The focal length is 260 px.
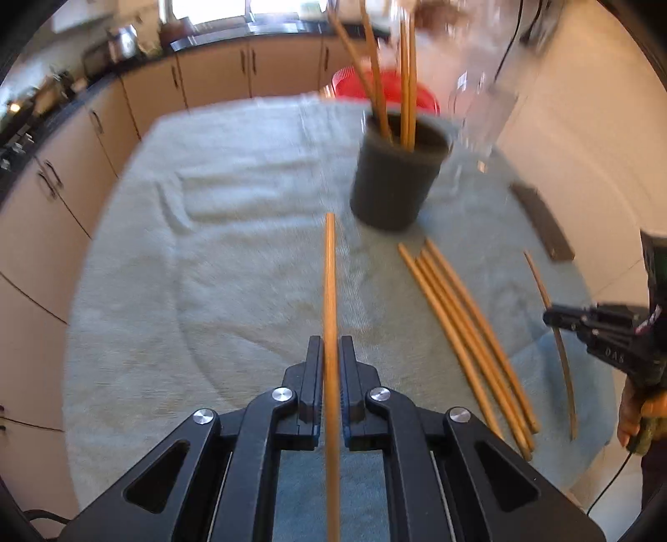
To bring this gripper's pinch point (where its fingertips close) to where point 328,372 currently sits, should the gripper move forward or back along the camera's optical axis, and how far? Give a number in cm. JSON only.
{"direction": "back", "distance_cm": 2.2}

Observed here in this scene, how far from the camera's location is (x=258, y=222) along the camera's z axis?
0.242 m

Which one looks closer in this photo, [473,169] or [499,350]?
[499,350]

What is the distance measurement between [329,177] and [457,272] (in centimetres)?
18.0

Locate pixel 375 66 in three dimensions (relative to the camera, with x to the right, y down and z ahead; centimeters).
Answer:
(3.8, -18.0, 16.2)

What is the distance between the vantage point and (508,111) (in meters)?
0.310

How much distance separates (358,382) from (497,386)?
0.180 metres

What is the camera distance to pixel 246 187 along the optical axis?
0.266 metres

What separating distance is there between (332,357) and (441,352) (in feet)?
0.425

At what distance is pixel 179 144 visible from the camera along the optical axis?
0.307 m

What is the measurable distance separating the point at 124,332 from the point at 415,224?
12.27 inches

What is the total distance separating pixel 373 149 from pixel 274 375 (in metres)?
0.192

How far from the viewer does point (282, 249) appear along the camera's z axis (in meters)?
0.230

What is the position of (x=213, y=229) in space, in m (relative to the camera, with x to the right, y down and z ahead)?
(-0.117, -0.048, 0.232)

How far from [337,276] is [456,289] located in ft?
0.390

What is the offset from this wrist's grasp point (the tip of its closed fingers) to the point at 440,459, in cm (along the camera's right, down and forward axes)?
(3.4, 2.1, -7.2)

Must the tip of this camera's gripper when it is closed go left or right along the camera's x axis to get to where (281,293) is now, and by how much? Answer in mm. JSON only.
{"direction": "left", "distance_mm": 41}

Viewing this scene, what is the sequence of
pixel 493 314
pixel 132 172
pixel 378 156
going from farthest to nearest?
1. pixel 132 172
2. pixel 493 314
3. pixel 378 156

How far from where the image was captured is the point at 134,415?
5.32 inches

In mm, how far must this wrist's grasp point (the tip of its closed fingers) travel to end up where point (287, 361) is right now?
66

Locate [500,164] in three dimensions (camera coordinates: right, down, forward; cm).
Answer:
(33.7, -22.5, 39.3)

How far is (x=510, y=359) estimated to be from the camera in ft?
0.652

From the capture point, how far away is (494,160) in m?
0.395

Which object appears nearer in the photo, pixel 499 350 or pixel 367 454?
pixel 367 454

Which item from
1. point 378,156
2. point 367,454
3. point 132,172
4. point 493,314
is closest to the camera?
point 367,454

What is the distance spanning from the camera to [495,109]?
317 millimetres

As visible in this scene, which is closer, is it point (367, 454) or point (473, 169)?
point (367, 454)
